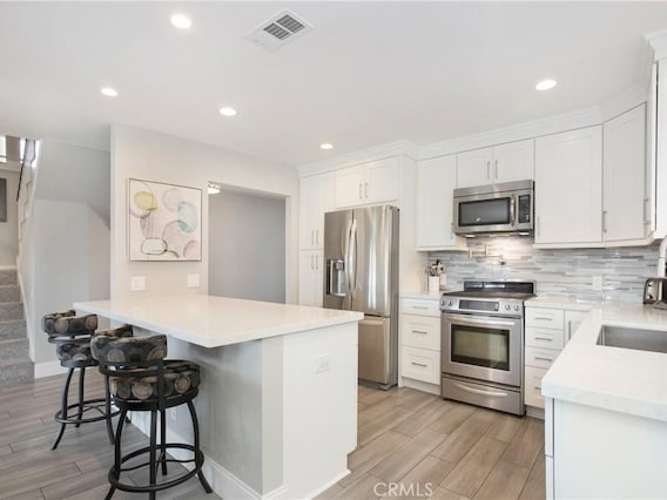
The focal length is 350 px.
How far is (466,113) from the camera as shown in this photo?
9.57 feet

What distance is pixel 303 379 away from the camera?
186 cm

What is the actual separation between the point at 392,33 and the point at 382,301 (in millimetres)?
2350

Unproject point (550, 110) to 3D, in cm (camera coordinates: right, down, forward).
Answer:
(178, -114, 284)

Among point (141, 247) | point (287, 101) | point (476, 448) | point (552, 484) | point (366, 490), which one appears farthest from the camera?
point (141, 247)

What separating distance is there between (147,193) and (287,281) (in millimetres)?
1994

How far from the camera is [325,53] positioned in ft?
6.93

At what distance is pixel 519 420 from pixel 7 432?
3.90 metres

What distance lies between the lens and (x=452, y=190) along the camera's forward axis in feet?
11.8

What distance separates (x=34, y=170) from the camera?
401 cm

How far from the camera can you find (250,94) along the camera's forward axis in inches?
105

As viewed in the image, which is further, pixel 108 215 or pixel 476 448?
pixel 108 215

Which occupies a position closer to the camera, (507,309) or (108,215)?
(507,309)

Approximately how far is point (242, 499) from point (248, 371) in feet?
2.08

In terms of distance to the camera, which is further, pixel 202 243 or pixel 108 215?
pixel 108 215

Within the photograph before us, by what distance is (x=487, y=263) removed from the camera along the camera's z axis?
3.64 m

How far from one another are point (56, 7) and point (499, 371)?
3.71m

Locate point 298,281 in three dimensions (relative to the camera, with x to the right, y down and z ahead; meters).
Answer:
(-0.45, 0.41, 4.66)

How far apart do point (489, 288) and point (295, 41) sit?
9.34 feet

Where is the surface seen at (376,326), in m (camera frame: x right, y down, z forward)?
(0.44, 0.78, 3.56)

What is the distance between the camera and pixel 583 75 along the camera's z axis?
2284mm

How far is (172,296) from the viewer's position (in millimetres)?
3461

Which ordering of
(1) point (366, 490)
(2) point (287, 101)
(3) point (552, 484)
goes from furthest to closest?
(2) point (287, 101) > (1) point (366, 490) > (3) point (552, 484)
